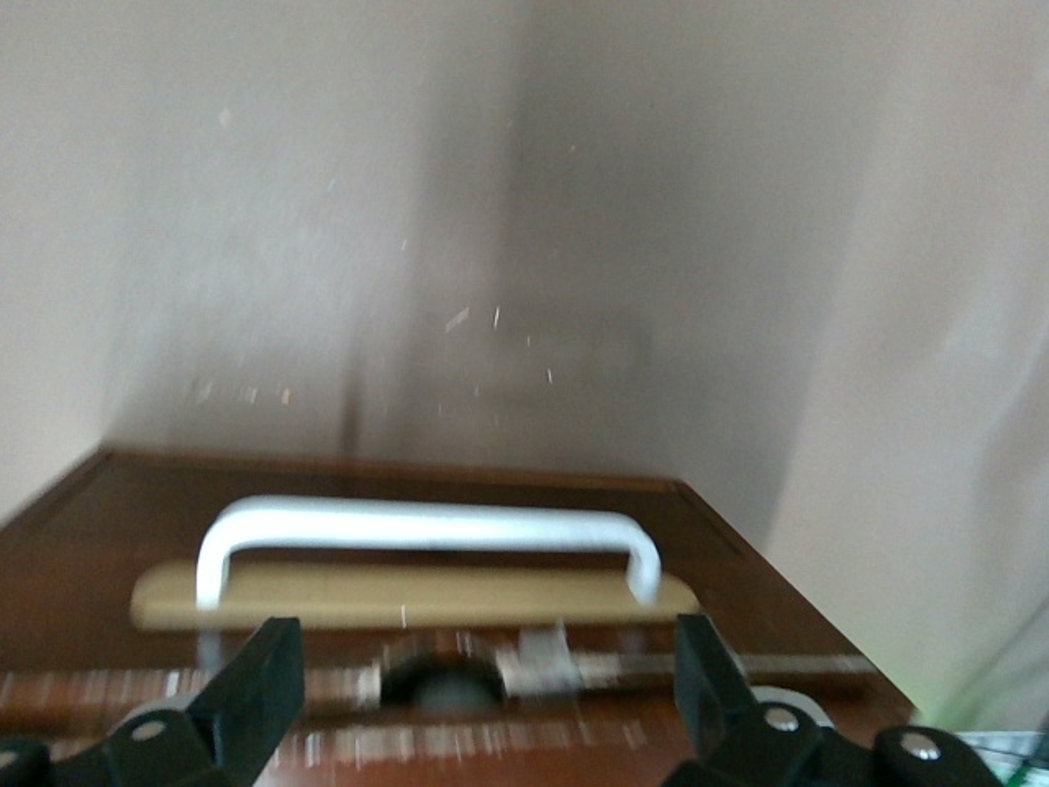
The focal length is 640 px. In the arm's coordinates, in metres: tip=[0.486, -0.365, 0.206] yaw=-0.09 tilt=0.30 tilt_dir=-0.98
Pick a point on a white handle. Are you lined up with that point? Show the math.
White handle: at (426, 532)
Where the gripper would land: (461, 506)
Gap right in the image ≈ -0.013 m
Gap up in the image ≈ -0.006 m
Image right, in the arm's axes = (cos(yaw), sin(yaw)) = (cos(-0.09), sin(-0.09)) = (0.996, -0.090)
Image up, in the arm's axes = (-sin(yaw), cos(yaw)) = (0.090, 0.996)
Move = gap right * image right + gap up * image up = -0.013 * (0.996, -0.090) + (-0.006) * (0.090, 0.996) = (-0.013, -0.005) m
Goal = tip + move = (0.486, -0.365) + (-0.013, -0.005) = (0.473, -0.370) m
Distance to move = sqrt((-0.013)^2 + (-0.005)^2) = 0.014 m
Lined up (within 0.02 m)? 0.014 < 0.02, so yes
